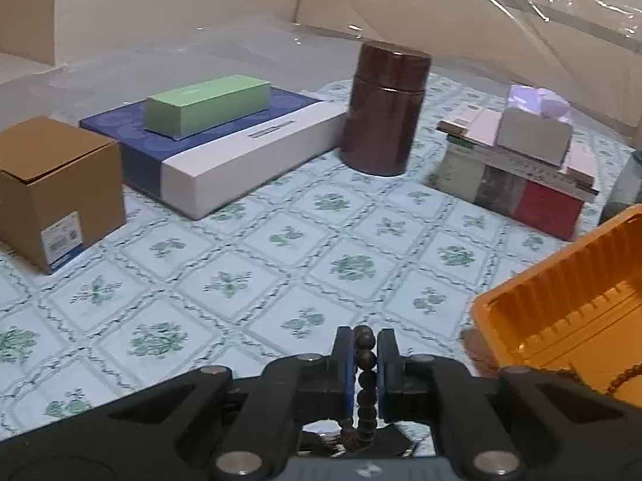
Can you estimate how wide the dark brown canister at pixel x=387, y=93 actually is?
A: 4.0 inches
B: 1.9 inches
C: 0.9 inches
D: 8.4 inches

A

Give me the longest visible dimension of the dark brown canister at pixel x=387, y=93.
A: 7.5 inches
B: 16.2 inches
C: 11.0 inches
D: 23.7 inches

A

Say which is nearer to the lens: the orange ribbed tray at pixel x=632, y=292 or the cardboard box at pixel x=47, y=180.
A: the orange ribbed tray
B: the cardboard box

B

